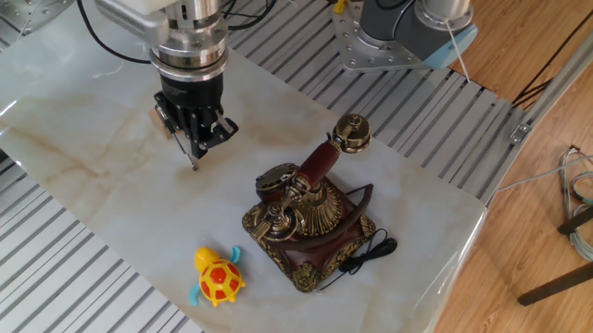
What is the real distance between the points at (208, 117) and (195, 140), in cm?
6.4
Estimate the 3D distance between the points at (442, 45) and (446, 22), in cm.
4.9
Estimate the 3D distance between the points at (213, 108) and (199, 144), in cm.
9.2
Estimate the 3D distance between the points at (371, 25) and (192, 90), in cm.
60.6
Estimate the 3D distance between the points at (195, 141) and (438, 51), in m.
0.54
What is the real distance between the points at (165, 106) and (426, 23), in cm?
54.0
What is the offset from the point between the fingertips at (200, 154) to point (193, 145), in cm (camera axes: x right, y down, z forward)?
-0.5, -1.1, -2.6
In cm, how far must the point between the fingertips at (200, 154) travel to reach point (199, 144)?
3.3
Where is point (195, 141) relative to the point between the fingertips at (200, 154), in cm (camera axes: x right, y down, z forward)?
0.3, -1.7, -4.2
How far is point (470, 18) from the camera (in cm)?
82.9
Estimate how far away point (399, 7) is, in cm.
89.6
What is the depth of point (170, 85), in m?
0.49
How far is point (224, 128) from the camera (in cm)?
54.5
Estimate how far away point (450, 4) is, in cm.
78.0
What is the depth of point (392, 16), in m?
0.91
